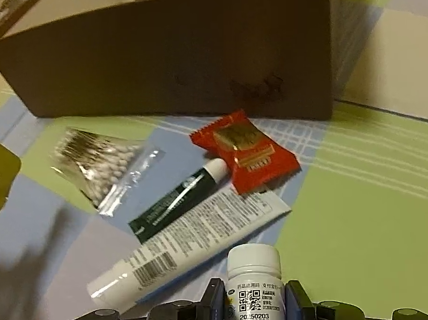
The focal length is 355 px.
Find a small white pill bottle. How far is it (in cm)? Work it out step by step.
Location: (254, 298)
Edges: (227, 299), (283, 299)
Span in pixels = 283 − 227 = 56 px
Real span ≈ 2.1 cm
Depth = focal length × real span / span in pixels = 355 × 2.1 / 56 = 13.3 cm
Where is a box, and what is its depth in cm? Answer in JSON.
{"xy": [170, 67], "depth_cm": 25.6}
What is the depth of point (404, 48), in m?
0.31
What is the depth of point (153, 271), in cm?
20.4
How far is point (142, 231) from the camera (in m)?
0.24
